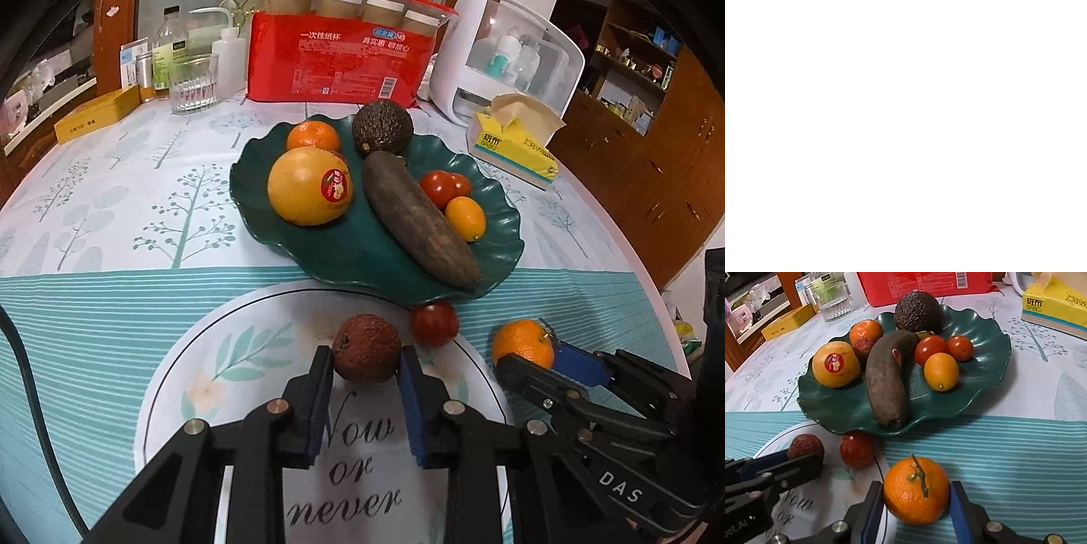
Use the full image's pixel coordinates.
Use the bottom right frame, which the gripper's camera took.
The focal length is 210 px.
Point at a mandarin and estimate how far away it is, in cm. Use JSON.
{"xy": [915, 487], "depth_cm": 10.8}
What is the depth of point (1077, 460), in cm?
12.3
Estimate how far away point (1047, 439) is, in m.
0.14
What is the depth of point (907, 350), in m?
0.21
